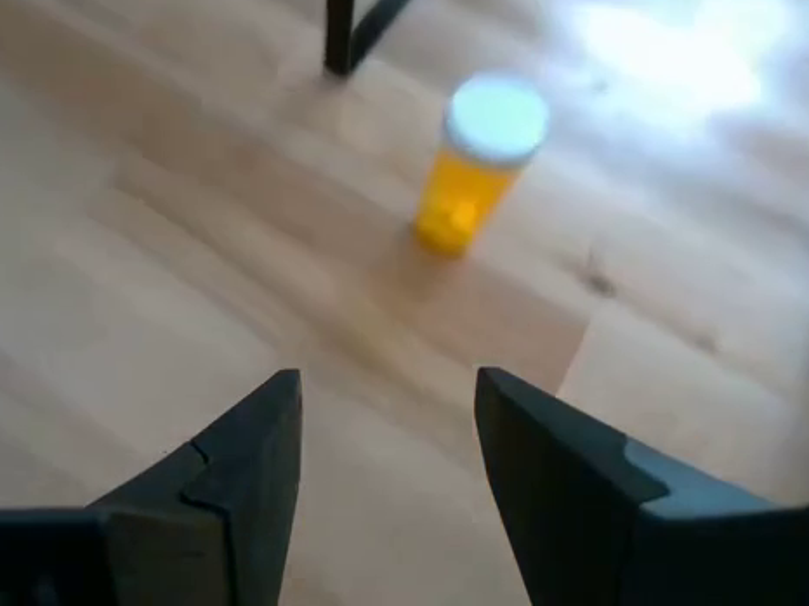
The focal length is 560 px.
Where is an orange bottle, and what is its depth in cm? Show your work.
Location: (476, 164)
Edges: (440, 146), (514, 183)
Apparent size = √((514 - 440)² + (183 - 146)²) = 83 px
Physical size ≈ 2.3 cm
Depth = focal length · physical size / apparent size = 560 · 2.3 / 83 = 15.5 cm
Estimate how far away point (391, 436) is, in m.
0.177
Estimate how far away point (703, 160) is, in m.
0.227
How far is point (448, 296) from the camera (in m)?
0.197
